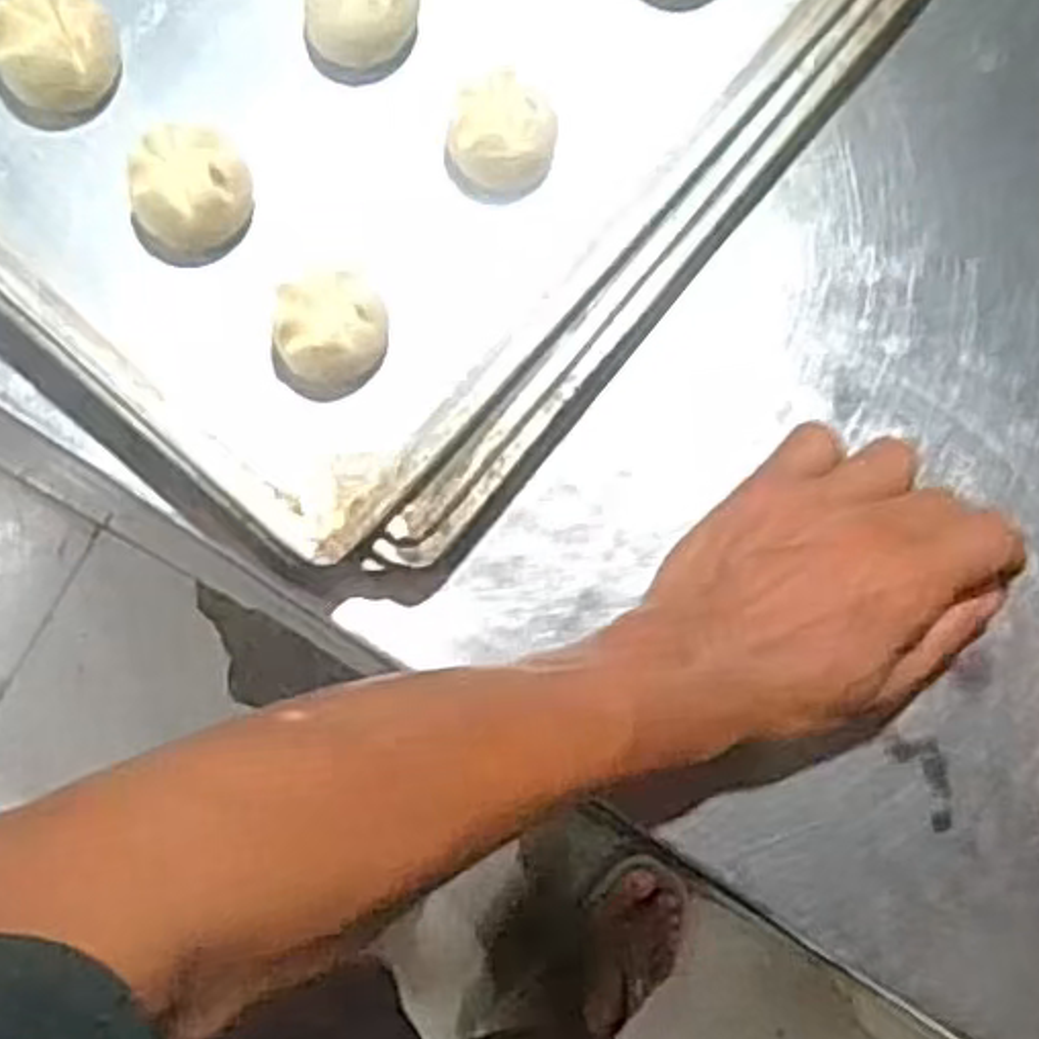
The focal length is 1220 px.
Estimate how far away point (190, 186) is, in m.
0.415
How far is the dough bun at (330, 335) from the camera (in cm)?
42.6
